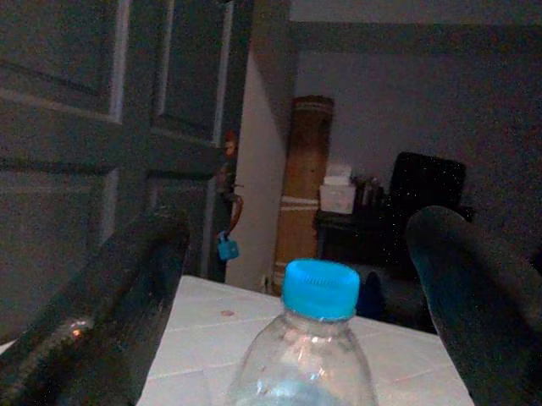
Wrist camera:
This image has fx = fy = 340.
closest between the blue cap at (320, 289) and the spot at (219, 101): the blue cap at (320, 289)
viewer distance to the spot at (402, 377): 17.6 inches
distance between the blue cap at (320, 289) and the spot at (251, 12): 36.9 inches
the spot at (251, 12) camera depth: 35.3 inches
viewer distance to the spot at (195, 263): 32.9 inches
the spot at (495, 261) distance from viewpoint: 2.7 inches
